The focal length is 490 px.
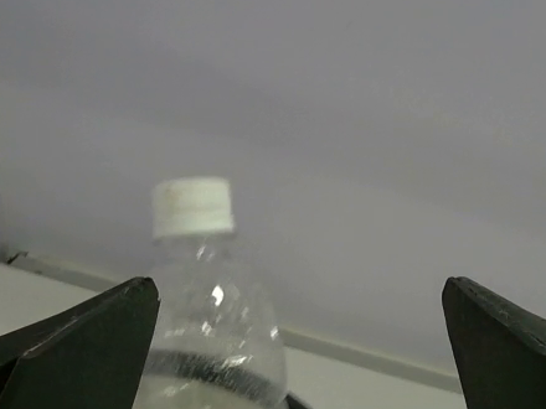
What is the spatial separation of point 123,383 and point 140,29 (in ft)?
1.365

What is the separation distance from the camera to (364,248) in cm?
54.2

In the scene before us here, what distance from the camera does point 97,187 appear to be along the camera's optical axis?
0.569 metres

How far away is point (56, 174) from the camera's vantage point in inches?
22.47

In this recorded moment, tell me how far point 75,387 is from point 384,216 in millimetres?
447

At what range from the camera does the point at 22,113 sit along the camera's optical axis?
541 millimetres

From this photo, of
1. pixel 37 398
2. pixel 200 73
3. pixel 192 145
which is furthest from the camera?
pixel 192 145

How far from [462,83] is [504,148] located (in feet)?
0.258

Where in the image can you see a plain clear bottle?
[209, 363]

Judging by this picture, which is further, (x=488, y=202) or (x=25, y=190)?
(x=25, y=190)

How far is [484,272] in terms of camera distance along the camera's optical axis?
1.725 feet

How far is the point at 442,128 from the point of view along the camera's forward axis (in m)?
0.463

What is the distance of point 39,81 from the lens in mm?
520

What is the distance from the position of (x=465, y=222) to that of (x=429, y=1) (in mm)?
224

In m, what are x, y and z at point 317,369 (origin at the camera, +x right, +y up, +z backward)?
(0.052, -0.194, -0.554)

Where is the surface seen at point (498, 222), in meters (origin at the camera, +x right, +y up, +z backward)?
(0.240, -0.019, -0.496)

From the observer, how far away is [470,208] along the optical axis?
49.5 centimetres

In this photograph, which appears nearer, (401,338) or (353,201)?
(353,201)
